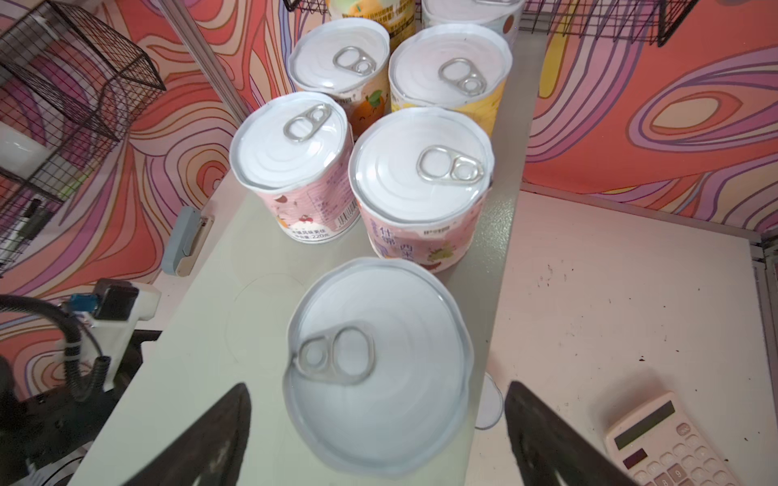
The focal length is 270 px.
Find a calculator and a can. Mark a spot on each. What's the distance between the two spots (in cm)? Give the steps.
Calculator: pixel (657, 446), depth: about 36.7 cm
Can: pixel (290, 147), depth: about 16.6 cm
Gap across the image: about 53.4 cm
Depth gap = 36.7 - 16.6 = 20.1 cm
Distance = sqrt(gap across the image^2 + depth gap^2) = sqrt(53.4^2 + 20.1^2) = 57.1 cm
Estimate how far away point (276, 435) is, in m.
0.156
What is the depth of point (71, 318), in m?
0.241
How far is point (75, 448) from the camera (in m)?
0.249
